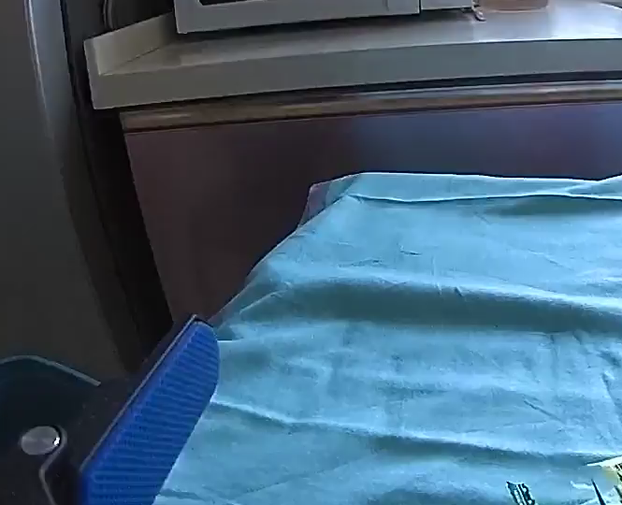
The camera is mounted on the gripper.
From this vantage point, how far off is the spot at (600,480)? Measure in cm. Roughly is fine.

19

Can you tell how far the spot at (166,308) is from the camera? Measure in cm. Roughly is fine.

87

Need depth of the spot at (237,109) from the camera. Measure in cm. Roughly is fine.

65

